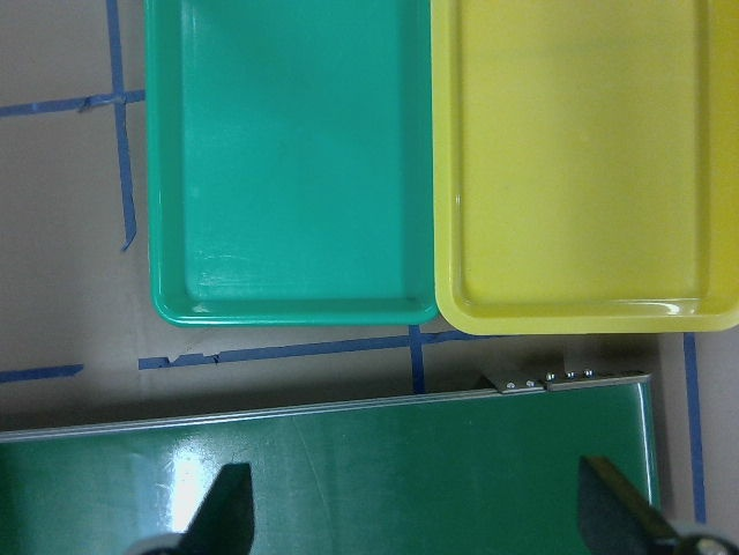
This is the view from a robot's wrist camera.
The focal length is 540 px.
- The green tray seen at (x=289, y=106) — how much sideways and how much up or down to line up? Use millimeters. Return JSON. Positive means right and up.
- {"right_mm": -85, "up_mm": 171}
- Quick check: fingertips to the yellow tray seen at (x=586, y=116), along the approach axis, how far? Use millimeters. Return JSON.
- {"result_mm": 320}
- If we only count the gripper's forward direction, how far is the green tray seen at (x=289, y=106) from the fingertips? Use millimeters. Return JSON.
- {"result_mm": 329}
